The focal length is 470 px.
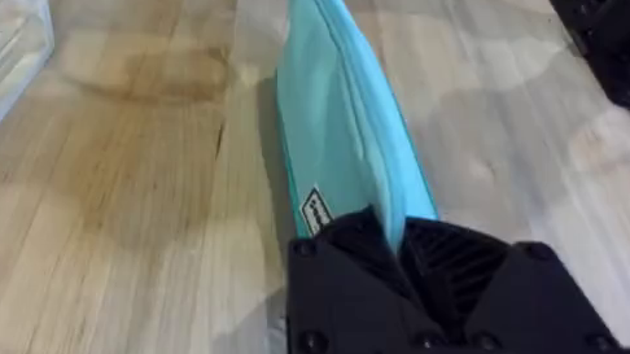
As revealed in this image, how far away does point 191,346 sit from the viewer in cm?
22.6

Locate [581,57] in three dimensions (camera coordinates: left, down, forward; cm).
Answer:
(-26.5, -11.9, 49.6)

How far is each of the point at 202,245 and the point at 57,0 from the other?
0.223 meters

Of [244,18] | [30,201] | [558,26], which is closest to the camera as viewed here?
[30,201]

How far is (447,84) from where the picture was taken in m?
0.406

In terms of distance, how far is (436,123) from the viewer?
0.373m

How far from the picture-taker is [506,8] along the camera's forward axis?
510 millimetres

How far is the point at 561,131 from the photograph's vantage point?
415 mm

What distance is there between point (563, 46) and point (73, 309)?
0.501m

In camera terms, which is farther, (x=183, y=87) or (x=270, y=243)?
(x=183, y=87)

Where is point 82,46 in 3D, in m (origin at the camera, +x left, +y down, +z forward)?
(0.161, -0.090, 0.316)

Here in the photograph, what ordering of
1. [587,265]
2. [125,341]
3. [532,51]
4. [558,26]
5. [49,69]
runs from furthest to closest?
[558,26] > [532,51] > [587,265] > [49,69] > [125,341]

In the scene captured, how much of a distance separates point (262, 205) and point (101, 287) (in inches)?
3.96

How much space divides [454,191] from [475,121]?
0.081m

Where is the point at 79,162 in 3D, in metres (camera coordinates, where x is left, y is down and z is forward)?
(0.136, -0.008, 0.264)

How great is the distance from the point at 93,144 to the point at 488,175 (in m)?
0.272

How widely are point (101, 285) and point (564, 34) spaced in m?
0.506

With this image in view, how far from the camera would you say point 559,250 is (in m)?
0.334

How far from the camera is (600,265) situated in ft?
1.110

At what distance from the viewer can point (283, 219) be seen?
28.3 centimetres

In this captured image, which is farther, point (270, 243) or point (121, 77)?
point (121, 77)

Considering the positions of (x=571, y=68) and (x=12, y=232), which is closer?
(x=12, y=232)

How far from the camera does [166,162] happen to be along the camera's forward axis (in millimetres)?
281
